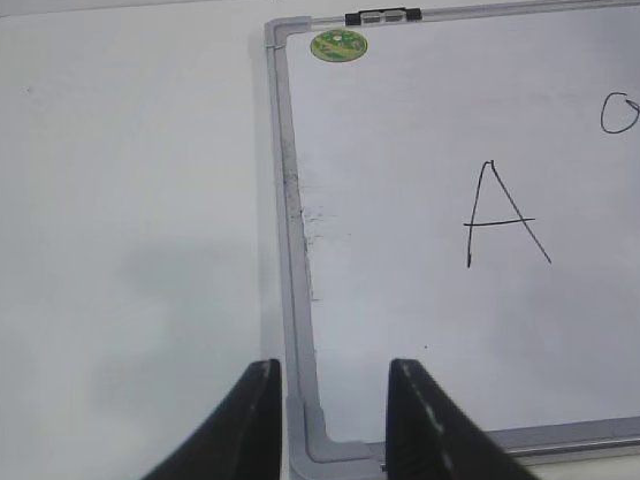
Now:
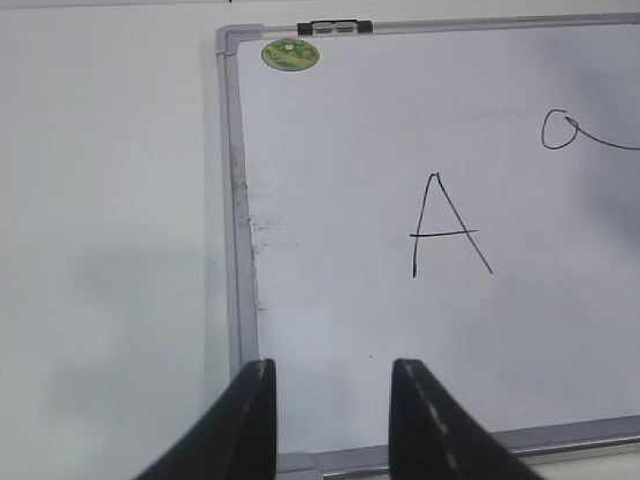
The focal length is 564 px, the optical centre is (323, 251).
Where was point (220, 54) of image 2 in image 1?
[269, 48]
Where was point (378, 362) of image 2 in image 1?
[432, 352]
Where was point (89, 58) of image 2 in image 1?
[143, 56]
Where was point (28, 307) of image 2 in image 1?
[93, 298]
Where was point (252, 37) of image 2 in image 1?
[301, 29]
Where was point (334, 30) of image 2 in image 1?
[382, 19]
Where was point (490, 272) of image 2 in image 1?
[548, 261]
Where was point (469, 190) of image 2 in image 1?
[524, 178]
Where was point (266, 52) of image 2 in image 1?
[315, 44]
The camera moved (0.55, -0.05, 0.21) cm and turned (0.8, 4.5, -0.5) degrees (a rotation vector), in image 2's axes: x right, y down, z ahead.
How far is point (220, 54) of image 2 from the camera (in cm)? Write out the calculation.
In image 1: (269, 48)
Lens distortion: small
With the camera's turn undone = (269, 48) rotated by (-0.8, -4.5, 0.5) degrees = (226, 54)
Parallax in x = 226 - 220 = 6 px, too small to triangulate
Depth: about 54.3 cm
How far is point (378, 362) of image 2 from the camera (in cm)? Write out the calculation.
In image 1: (432, 352)
Lens distortion: small
With the camera's turn undone = (432, 352) rotated by (-0.8, -4.5, 0.5) degrees = (386, 360)
Parallax in x = 386 - 378 = 8 px, too small to triangulate
Depth: about 34.5 cm
